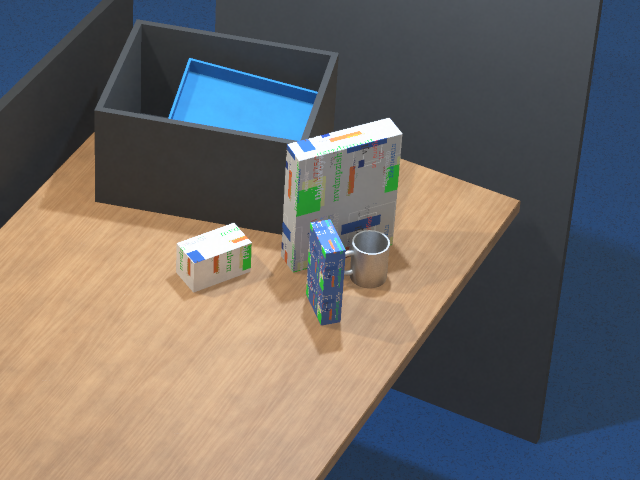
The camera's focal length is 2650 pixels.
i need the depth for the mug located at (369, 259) 4.84 meters
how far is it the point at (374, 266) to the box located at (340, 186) 0.16 meters
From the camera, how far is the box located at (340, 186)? 4.82 meters
